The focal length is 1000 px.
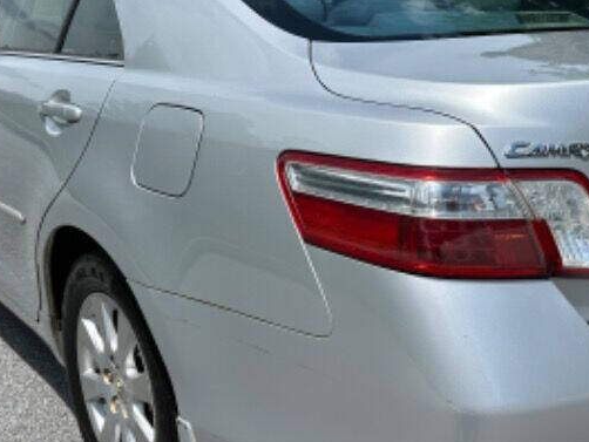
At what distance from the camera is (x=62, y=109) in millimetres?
2816

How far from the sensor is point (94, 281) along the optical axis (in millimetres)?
2690

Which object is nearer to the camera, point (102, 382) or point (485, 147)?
point (485, 147)

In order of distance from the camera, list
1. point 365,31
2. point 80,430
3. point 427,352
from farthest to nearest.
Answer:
1. point 80,430
2. point 365,31
3. point 427,352

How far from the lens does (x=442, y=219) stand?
1.84m

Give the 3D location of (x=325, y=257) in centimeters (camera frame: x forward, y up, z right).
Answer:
(194, -7, 6)

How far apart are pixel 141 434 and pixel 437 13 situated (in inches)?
52.9

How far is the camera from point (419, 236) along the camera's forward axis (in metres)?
1.85

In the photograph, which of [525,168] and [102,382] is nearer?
[525,168]

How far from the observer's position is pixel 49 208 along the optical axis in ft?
9.39

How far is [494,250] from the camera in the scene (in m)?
1.85

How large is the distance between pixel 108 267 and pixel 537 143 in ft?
3.98

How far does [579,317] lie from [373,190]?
47 cm

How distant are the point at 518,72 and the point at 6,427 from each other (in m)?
2.22

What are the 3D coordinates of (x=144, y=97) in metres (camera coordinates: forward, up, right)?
(2.49, 0.30, -0.36)

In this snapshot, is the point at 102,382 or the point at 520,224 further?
the point at 102,382

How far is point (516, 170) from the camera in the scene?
187cm

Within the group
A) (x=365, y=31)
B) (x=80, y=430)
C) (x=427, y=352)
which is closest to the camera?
(x=427, y=352)

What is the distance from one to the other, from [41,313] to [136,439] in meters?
0.66

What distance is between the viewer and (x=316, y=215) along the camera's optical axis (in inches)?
77.7

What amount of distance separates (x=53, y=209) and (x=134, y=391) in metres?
0.58

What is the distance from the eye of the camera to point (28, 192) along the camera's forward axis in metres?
3.02

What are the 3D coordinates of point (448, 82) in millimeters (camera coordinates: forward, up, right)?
(1997, 280, 312)
